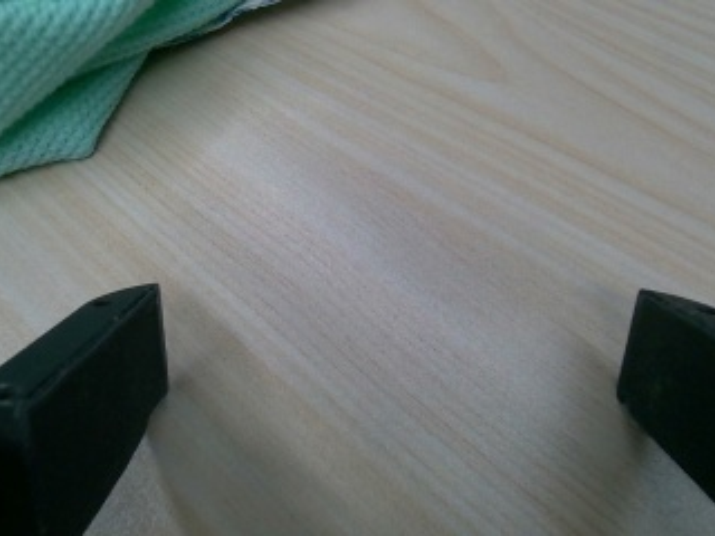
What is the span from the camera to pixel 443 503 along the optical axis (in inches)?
3.50

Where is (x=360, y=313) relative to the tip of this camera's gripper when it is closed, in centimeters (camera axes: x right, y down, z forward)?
(-0.5, 0.3, -0.7)

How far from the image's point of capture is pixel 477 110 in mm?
134

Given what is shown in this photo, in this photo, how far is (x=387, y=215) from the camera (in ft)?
0.386

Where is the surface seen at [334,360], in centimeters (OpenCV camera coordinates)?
(-0.5, 1.9, 10.1)

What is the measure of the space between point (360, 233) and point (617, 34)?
10.8 centimetres

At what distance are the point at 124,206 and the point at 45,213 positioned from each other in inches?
0.75

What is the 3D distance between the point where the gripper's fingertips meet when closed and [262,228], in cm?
3.2

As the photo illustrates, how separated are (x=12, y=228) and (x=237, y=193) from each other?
54 millimetres

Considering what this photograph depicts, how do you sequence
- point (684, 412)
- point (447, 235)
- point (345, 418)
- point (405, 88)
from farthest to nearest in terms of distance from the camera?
point (405, 88) → point (447, 235) → point (345, 418) → point (684, 412)

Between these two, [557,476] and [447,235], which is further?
[447,235]

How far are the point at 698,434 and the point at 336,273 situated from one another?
0.070 m

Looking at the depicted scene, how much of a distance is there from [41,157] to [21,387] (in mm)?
90

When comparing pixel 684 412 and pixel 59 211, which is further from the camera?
pixel 59 211

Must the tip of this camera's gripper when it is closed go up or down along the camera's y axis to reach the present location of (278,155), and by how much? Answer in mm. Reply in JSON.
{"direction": "up", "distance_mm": 36}

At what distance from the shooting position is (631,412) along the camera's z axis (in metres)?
0.095

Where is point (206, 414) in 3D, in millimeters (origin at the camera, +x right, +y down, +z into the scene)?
(-30, 29, 95)

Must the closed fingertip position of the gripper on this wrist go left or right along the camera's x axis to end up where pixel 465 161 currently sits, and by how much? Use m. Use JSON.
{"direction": "right", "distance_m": 0.022}

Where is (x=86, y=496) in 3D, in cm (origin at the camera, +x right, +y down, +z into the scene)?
(-3.5, 3.0, 6.2)

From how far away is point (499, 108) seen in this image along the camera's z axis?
0.135 m

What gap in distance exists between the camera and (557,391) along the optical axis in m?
0.099

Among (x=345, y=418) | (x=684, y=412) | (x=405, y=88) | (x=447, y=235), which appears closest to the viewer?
(x=684, y=412)

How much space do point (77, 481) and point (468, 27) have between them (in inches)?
6.00

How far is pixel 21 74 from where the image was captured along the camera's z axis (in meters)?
0.105

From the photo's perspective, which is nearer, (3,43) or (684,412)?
(684,412)

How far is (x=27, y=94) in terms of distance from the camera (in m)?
0.109

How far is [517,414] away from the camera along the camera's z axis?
0.097m
